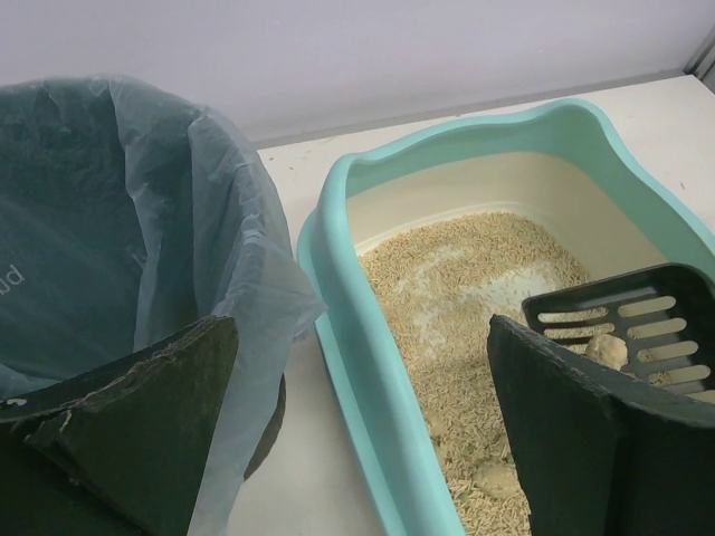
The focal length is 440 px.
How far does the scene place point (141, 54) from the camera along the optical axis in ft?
1.60

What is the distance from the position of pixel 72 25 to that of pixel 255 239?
43.3 centimetres

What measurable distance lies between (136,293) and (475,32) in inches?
20.27

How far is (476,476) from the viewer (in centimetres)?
35.1

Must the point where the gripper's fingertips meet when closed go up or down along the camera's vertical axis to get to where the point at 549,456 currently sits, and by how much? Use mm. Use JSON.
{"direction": "down", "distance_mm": 24}

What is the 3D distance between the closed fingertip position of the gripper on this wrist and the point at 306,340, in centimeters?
31.7

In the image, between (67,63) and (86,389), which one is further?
(67,63)

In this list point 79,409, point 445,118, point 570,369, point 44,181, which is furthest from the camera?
point 445,118

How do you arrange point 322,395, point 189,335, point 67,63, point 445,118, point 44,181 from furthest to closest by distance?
1. point 445,118
2. point 67,63
3. point 322,395
4. point 44,181
5. point 189,335

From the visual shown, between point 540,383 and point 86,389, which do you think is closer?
point 86,389

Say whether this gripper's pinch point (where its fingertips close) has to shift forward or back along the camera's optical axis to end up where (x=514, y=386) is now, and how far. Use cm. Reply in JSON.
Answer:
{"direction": "back", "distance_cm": 2.7}

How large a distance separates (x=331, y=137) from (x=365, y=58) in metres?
0.11

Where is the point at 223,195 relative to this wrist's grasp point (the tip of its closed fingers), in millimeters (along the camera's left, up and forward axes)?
(70, 58, 77)

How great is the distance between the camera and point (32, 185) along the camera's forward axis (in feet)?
0.92

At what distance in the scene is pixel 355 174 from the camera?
1.257 ft

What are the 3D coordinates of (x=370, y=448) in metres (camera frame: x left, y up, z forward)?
(-0.009, -0.125, 0.311)

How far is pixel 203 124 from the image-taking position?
0.753ft

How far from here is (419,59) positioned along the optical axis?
58.1 centimetres

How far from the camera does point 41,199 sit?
0.29 metres

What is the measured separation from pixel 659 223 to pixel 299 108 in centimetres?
44.7

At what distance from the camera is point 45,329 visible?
12.00 inches

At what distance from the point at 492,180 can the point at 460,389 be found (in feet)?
0.78

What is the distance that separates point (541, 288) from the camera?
1.586 ft

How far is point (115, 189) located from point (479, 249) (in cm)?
37.3

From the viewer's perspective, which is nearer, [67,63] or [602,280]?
[602,280]

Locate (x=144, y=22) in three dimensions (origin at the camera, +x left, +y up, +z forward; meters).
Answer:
(0.228, 0.267, 0.463)

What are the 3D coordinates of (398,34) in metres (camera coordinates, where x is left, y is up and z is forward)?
(-0.050, 0.298, 0.543)
